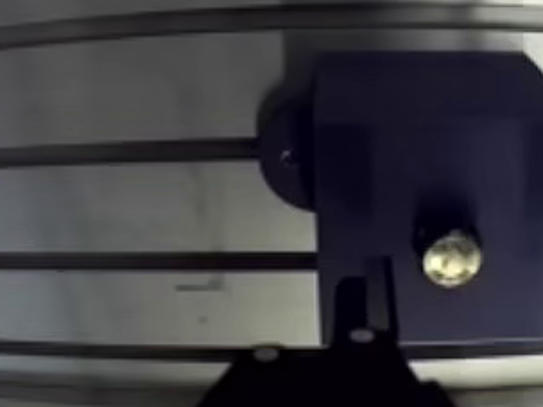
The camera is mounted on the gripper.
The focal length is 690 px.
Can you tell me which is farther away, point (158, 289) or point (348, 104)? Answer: It's point (158, 289).
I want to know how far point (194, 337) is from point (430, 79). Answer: Looks like 16.1 cm.
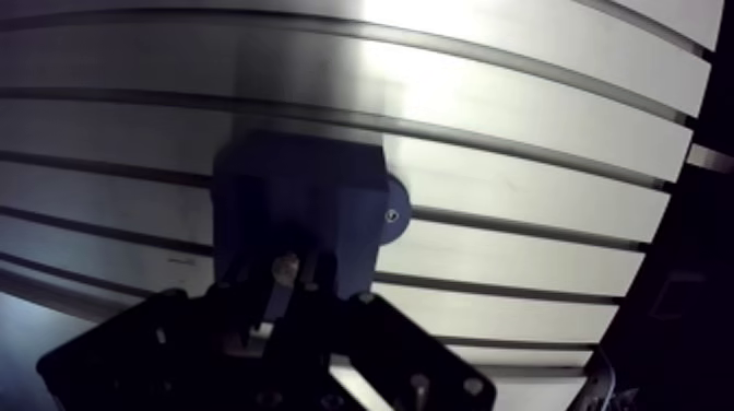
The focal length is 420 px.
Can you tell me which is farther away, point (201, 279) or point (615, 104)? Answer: It's point (201, 279).
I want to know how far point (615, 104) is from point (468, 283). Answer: Looks like 15.6 cm.
